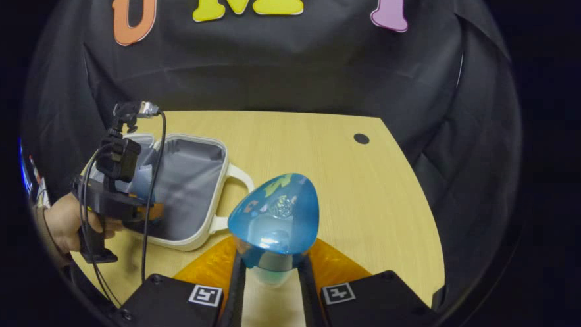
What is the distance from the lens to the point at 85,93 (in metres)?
0.60

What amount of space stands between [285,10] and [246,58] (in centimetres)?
23.1

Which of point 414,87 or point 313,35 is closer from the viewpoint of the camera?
point 313,35

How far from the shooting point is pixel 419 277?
0.34m

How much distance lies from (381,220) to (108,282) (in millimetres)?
638

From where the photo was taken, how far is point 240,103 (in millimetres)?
775

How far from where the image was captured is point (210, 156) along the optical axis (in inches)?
20.69

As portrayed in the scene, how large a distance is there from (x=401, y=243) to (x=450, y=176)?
732 mm

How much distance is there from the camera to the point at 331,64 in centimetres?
64.3

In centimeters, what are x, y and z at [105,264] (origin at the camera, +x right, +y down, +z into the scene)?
(-39.5, 26.7, 28.8)

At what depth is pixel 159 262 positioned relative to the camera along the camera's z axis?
328 mm

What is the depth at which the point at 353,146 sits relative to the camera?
65.5 cm

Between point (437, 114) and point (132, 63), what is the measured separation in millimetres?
1336

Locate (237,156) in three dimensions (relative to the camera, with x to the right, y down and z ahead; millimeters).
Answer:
(-143, -21, 581)

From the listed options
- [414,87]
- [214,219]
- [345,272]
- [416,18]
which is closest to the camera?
[345,272]

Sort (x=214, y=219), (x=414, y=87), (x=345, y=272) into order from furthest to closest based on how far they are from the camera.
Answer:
1. (x=414, y=87)
2. (x=214, y=219)
3. (x=345, y=272)

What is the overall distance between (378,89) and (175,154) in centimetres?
72.4

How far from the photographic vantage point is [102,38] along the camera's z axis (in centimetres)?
49.0

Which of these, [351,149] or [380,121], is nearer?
[351,149]

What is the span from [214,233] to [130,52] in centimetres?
83.5

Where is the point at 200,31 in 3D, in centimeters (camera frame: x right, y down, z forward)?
(-28.6, -50.2, 54.9)

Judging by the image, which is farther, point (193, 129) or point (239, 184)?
point (193, 129)

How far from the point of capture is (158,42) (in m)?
0.56
